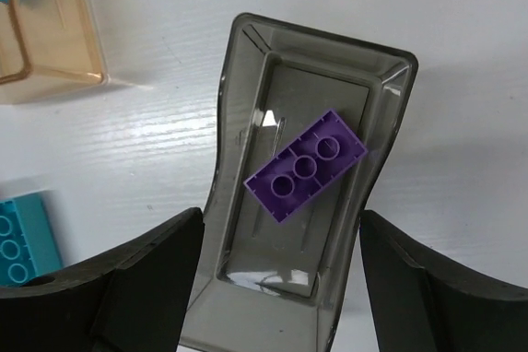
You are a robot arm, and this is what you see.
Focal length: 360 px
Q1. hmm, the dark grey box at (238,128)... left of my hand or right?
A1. Left

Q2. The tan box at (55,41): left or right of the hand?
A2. Left

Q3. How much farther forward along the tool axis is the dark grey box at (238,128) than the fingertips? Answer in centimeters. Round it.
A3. 6 cm

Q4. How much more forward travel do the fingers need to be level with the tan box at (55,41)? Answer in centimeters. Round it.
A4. 13 cm

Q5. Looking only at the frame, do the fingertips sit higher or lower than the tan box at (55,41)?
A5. Lower

